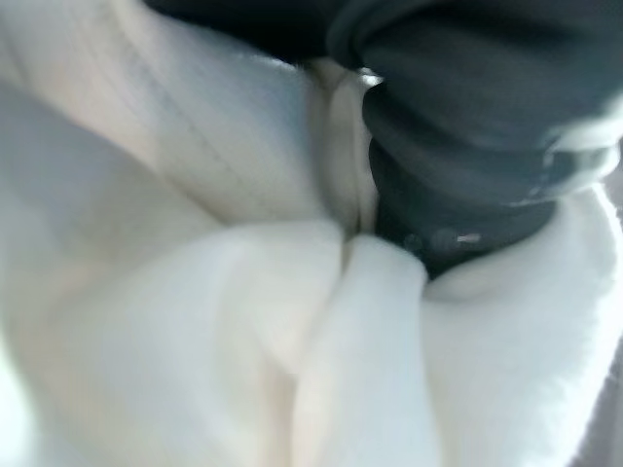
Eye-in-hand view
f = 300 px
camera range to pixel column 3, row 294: 0.086 meters.
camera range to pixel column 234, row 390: 0.074 meters.
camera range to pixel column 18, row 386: 0.077 meters.
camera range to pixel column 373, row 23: 0.066 meters.
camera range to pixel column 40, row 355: 0.082 meters.
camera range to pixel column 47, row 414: 0.077 meters.
